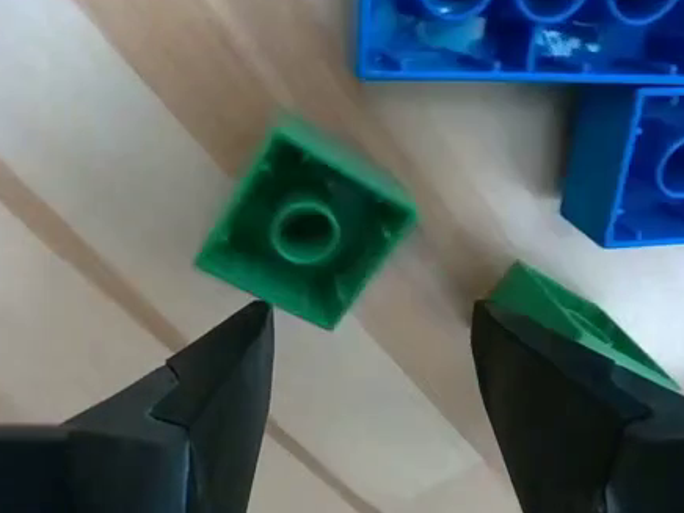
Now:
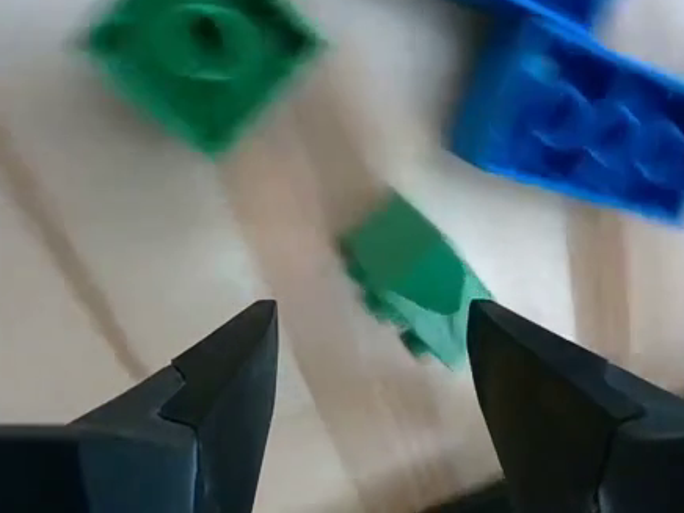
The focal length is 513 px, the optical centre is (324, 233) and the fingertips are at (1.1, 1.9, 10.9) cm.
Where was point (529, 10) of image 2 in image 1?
[634, 84]
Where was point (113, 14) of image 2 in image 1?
[219, 236]
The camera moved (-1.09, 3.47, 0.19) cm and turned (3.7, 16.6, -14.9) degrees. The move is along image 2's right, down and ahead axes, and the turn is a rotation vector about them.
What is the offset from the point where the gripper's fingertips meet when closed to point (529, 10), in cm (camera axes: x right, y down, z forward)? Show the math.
Match in image 1: (634, 84)
Lens distortion: small
With the camera's turn undone = (634, 84) rotated by (-3.7, -16.6, 14.9) degrees = (475, 190)
Parallax in y = 190 − 10 = 180 px
Pixels from centre = 190 − 233 = -43 px
Depth = (focal length × move down − pixels from centre × move ahead) / parallax = (513 × 3.47 − (-43) × 0.19) / 180 = (1780.11 − (-8.17)) / 180 = 1788.28 / 180 = 9.9 cm
Right of the camera = (x − centre x) × depth / focal length = (529 − 324) × 9.9 / 513 = 4.0 cm
Down from the camera = (y − centre y) × depth / focal length = (10 − 233) × 9.9 / 513 = -4.3 cm
From the fingertips = (right, down, depth) − fingertips = (4.0, -4.3, 9.9) − (1.1, 1.9, 10.9) = (2.9, -6.2, -1.0) cm
Between the fingers? no
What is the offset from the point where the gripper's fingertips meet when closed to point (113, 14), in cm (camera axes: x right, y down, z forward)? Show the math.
Match in image 1: (219, 236)
Lens distortion: small
With the camera's turn undone = (219, 236) rotated by (-3.7, -16.6, 14.9) degrees = (50, 220)
Parallax in y = 220 − 14 = 206 px
Pixels from centre = 220 − 233 = -13 px
Depth = (focal length × move down − pixels from centre × move ahead) / parallax = (513 × 3.47 − (-13) × 0.19) / 206 = (1780.11 − (-2.47)) / 206 = 1782.58 / 206 = 8.7 cm
Right of the camera = (x − centre x) × depth / focal length = (113 − 324) × 8.7 / 513 = -3.6 cm
Down from the camera = (y − centre y) × depth / focal length = (14 − 233) × 8.7 / 513 = -3.7 cm
From the fingertips = (right, down, depth) − fingertips = (-3.6, -3.7, 8.7) − (1.1, 1.9, 10.9) = (-4.7, -5.6, -2.2) cm
Between the fingers? no
